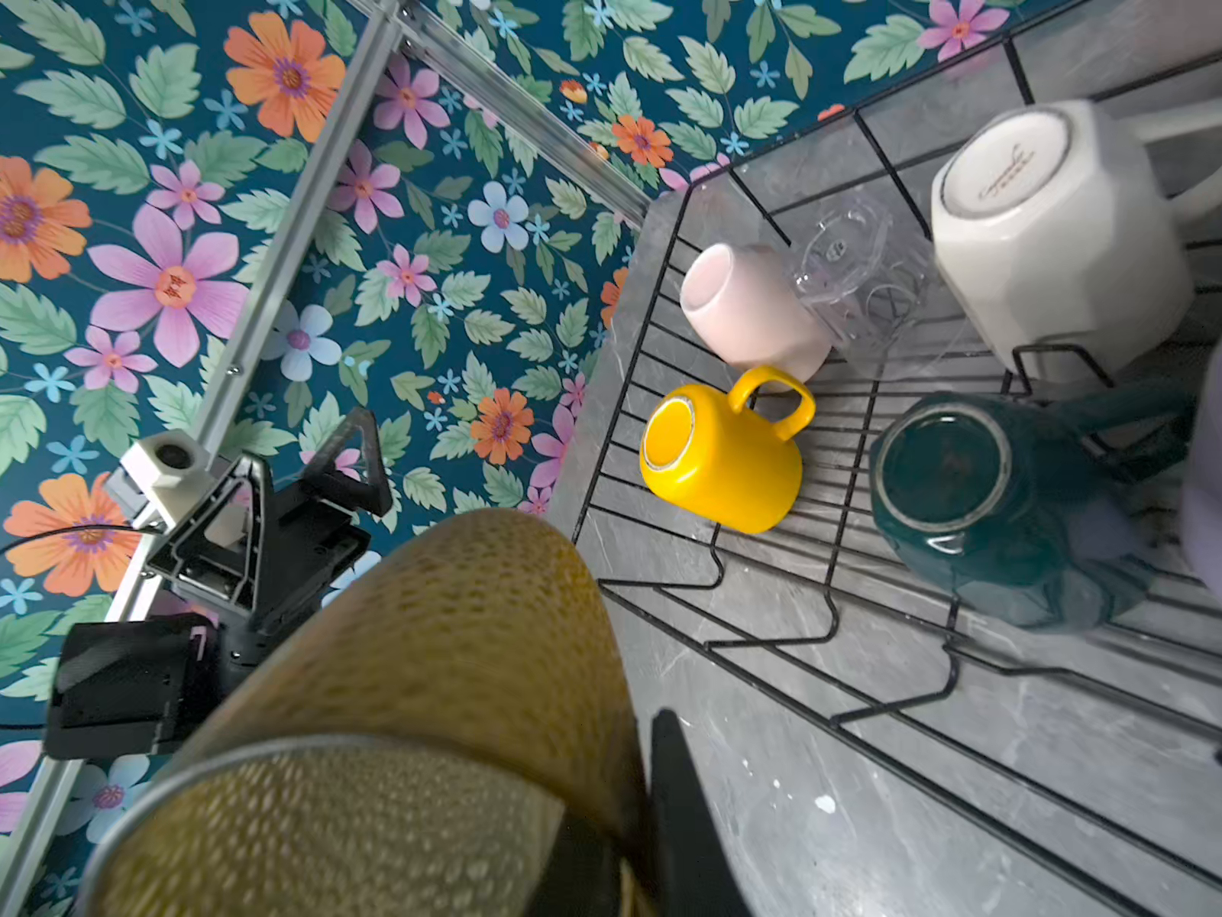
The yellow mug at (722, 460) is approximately 114 millimetres in width.
